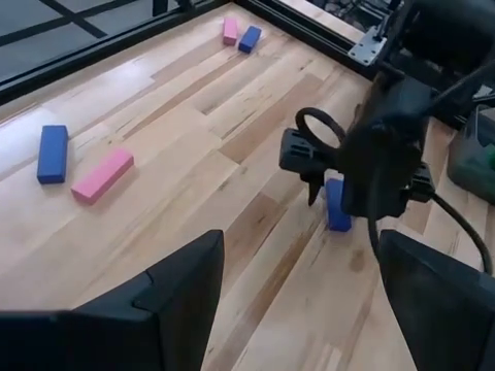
estimated depth of the blue block at (51, 174) (centimeters) = 35.8
remaining stroke from the fingertips to the pink block at (88, 190) (centimeters) = 24.0
TCP lateral offset to the blue block at (51, 174) (centimeters; count left as positive) = +25.2
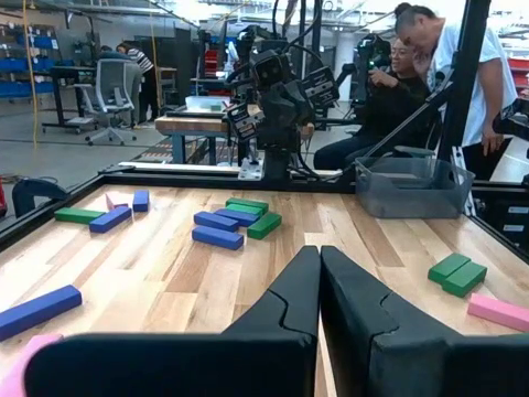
estimated depth of the purple block at (38, 310) (centimeters) = 34.5
remaining stroke from the fingertips to the pink block at (490, 309) (centimeters) = 22.6
TCP lateral offset to the purple block at (38, 310) (centimeters; positive means left) = +25.5
